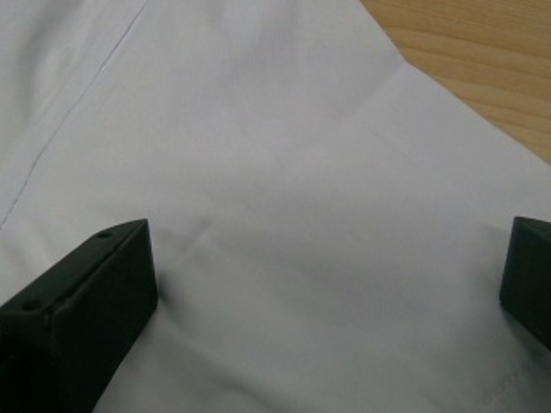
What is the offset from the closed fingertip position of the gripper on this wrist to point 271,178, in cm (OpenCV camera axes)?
(-1.4, -1.7, 0.3)

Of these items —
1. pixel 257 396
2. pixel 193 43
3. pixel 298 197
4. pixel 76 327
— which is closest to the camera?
pixel 76 327

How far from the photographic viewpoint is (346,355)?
0.299 ft

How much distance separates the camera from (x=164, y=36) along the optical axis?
0.139m

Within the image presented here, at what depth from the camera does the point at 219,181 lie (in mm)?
115

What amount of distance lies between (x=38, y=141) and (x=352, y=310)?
11.1 cm

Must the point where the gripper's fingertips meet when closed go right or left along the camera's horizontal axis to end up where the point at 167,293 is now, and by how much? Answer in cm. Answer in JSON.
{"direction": "left", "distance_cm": 4.2}

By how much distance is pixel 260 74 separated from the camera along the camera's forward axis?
13.5 centimetres

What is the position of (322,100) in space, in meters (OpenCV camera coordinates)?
(0.016, -0.037, 0.129)

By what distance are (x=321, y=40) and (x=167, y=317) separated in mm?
112

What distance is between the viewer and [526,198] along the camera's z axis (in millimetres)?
108

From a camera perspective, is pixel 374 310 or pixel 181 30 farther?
pixel 181 30

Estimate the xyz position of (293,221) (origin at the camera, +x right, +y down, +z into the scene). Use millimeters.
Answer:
(5, 4, 108)

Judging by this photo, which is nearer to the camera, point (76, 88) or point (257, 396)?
point (257, 396)

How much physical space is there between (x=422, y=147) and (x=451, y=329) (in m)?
0.056

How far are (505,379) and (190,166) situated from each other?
10.3 centimetres

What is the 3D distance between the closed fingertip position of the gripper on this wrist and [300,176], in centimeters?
1.9

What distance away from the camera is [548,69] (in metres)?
0.131

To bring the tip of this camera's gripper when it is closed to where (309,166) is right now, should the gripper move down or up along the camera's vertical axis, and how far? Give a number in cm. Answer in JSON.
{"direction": "up", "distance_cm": 2.1}

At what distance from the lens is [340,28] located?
143 millimetres

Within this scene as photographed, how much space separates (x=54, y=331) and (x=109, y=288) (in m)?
0.014

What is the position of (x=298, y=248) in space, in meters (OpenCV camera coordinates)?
(0.007, 0.012, 0.104)

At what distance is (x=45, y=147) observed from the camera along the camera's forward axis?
0.399 feet

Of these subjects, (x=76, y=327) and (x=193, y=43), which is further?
(x=193, y=43)

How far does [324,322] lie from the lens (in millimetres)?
95

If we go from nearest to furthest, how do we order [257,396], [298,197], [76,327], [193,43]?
[76,327] < [257,396] < [298,197] < [193,43]
